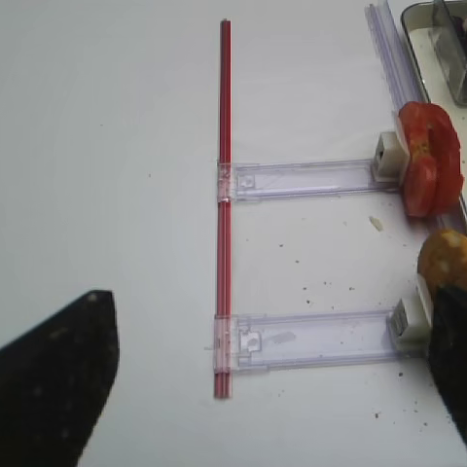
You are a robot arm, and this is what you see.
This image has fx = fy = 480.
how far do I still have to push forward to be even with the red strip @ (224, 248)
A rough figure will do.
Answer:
24 centimetres
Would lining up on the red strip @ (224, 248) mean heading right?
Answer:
no
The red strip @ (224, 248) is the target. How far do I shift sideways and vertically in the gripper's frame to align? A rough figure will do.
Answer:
left 4 centimetres; down 9 centimetres
